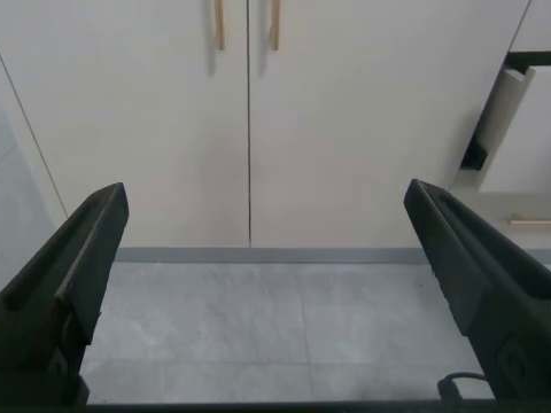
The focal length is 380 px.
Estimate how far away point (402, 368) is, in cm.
80.1
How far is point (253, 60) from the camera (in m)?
0.620
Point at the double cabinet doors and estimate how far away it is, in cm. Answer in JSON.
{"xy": [150, 126], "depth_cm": 70.5}
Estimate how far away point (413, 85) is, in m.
0.640
